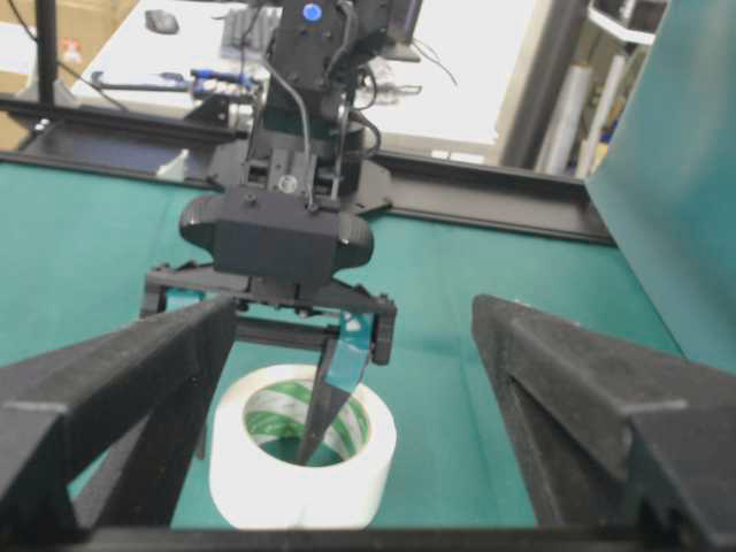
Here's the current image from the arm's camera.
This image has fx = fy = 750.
the duct tape at (301, 491) or the spot at pixel (590, 253) farther away: the spot at pixel (590, 253)
depth of the spot at pixel (86, 124): 87.9 cm
the spot at pixel (600, 393) distance from lens: 9.4 cm
